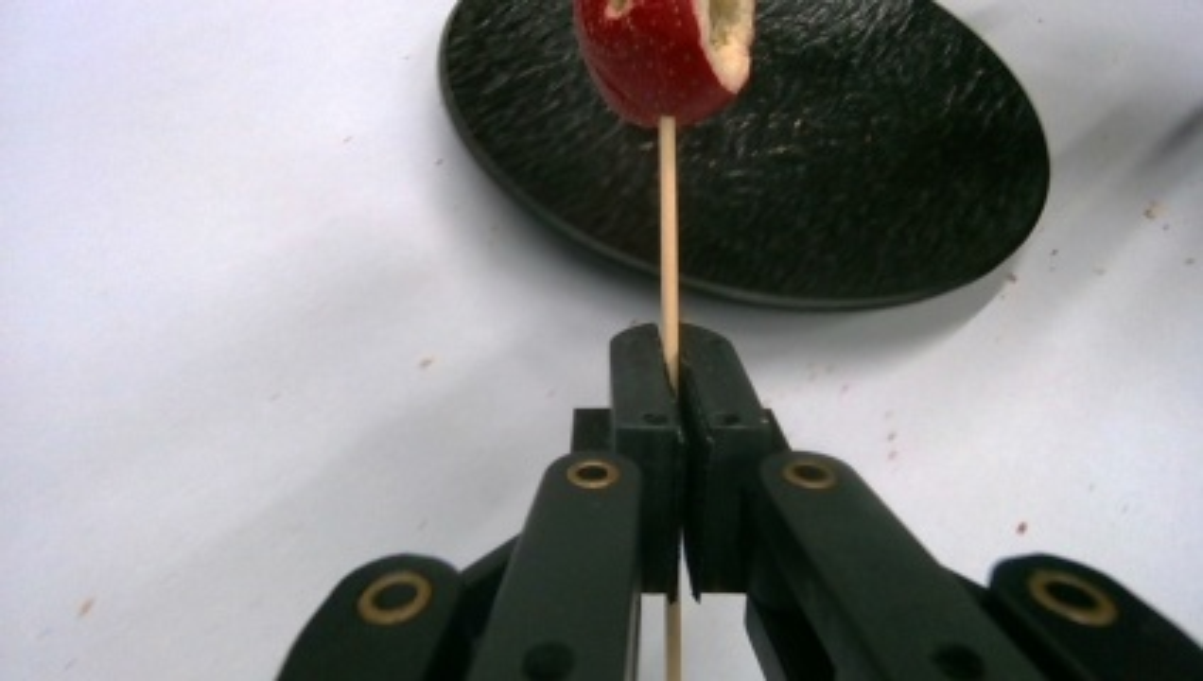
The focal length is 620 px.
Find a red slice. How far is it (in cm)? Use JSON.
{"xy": [662, 46], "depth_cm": 8.8}
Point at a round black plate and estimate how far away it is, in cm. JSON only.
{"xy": [866, 168], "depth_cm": 20.9}
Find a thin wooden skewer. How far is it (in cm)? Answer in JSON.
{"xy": [671, 347], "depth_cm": 9.5}
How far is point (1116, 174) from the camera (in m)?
0.238
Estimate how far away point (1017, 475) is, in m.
0.162
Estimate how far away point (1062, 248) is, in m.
0.212
